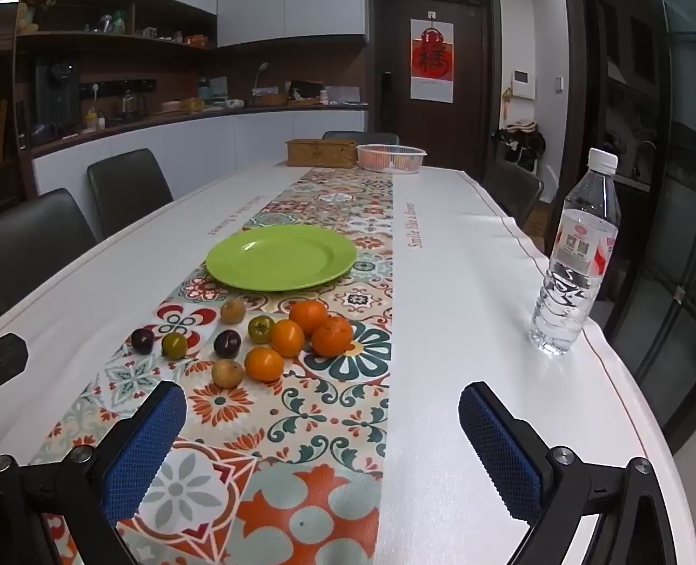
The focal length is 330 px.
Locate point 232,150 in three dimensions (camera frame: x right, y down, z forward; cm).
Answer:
(-76.7, -89.8, 203.1)

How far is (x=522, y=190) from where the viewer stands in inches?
29.80

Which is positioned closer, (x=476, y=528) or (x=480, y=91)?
(x=476, y=528)

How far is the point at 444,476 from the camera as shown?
20.7cm

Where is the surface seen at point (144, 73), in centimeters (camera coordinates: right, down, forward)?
(-123.9, -131.8, 147.8)

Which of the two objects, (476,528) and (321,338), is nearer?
(476,528)

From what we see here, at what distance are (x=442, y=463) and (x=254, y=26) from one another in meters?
2.434

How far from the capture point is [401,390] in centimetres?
28.4

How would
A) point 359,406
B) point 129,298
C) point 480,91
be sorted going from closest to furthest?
point 359,406 → point 129,298 → point 480,91

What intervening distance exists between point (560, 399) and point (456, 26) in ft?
8.920

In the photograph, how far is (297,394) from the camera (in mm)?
275

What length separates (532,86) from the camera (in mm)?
1871

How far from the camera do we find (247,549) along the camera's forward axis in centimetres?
15.1

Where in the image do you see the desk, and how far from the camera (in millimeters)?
[480,290], 444 millimeters

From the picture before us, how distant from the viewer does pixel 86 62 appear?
3.336 feet

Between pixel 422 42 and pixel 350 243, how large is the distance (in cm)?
238.6

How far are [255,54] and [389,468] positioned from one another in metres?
2.654

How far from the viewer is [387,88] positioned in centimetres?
223.2
